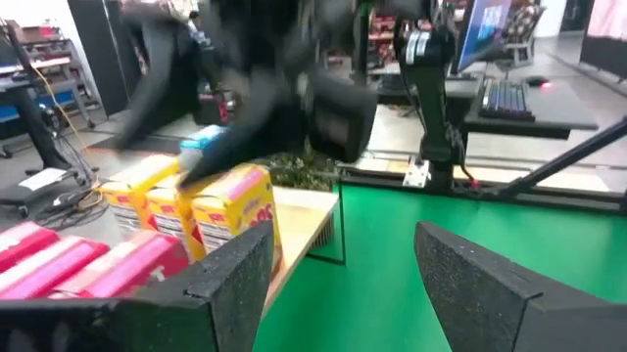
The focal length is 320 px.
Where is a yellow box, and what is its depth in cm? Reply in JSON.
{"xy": [233, 204], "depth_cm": 27.3}
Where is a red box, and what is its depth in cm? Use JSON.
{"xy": [29, 280], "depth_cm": 19.9}
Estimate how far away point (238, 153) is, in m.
0.18
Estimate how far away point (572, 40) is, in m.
4.67
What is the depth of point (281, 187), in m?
0.54
